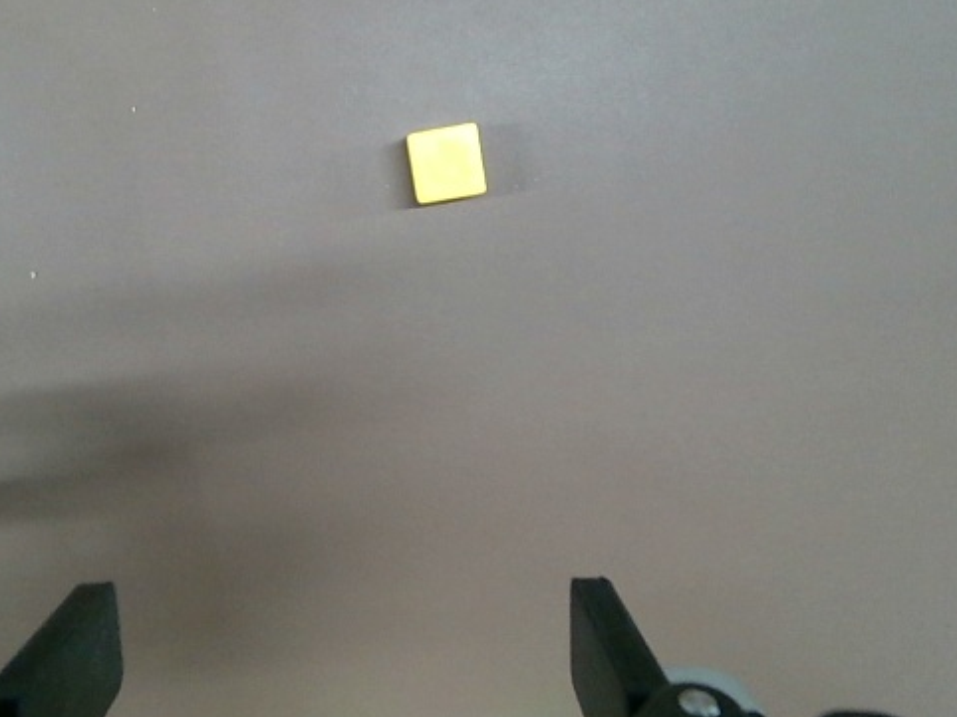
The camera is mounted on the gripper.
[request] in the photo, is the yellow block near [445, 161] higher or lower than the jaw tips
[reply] Higher.
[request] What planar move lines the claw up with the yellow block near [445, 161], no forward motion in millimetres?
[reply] 49 mm to the right and 121 mm up.
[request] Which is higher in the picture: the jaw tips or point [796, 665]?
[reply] The jaw tips.
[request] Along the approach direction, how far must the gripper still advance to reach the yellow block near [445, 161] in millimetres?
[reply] Roughly 392 mm.
